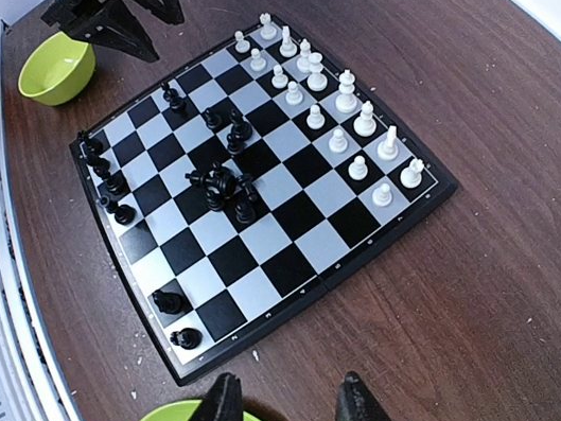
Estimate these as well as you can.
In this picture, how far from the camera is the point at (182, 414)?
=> 24.8 centimeters.
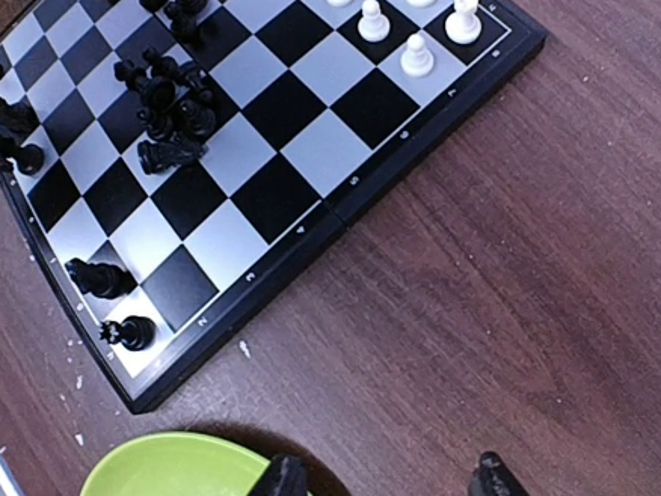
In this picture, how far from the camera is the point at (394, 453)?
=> 22.5 centimeters.
